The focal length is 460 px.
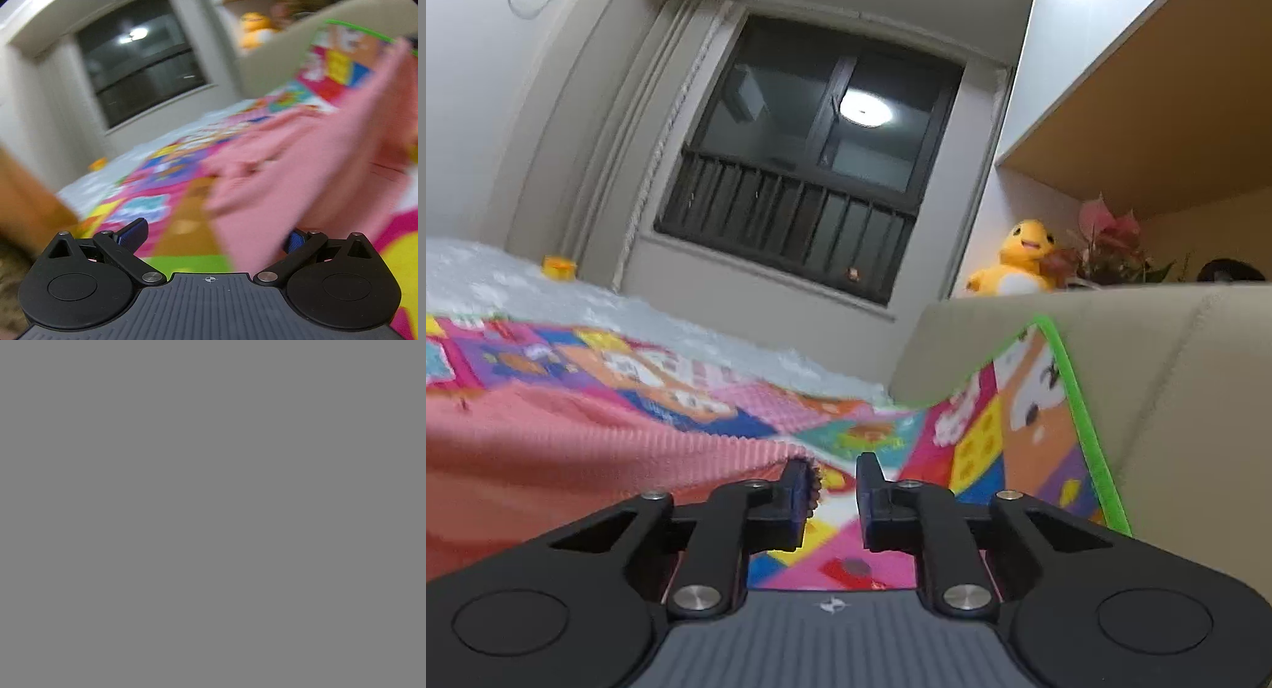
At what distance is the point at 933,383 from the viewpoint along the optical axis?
2.876 ft

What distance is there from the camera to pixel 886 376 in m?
2.336

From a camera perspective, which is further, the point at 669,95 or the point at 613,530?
the point at 669,95

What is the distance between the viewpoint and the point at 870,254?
2455 mm

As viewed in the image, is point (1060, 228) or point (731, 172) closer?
point (1060, 228)

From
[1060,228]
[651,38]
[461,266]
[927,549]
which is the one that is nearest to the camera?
[927,549]

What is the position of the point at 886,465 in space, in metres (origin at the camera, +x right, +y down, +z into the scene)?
(0.054, 0.172, 0.636)

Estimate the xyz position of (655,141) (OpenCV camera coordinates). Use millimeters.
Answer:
(-1059, -1131, 2204)

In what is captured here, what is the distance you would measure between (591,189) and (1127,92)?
2546 millimetres

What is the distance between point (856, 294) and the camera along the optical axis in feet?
7.890

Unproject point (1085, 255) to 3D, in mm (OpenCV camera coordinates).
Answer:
(440, -166, 762)

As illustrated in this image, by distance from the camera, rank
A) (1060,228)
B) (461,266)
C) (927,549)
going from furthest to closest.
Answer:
1. (1060,228)
2. (461,266)
3. (927,549)

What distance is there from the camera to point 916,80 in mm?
2327

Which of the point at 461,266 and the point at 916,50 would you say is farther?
the point at 916,50

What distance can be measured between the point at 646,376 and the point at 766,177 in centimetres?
196.9

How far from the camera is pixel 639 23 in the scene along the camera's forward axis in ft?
6.741

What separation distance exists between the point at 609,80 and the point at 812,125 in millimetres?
1251

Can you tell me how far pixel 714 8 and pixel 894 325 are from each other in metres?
2.235

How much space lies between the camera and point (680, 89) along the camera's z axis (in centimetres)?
219.1

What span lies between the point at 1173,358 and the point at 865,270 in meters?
2.253

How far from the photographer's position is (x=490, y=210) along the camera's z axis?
1591mm

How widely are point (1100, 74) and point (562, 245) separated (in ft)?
8.590

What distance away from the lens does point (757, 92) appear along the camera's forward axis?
7.784 feet
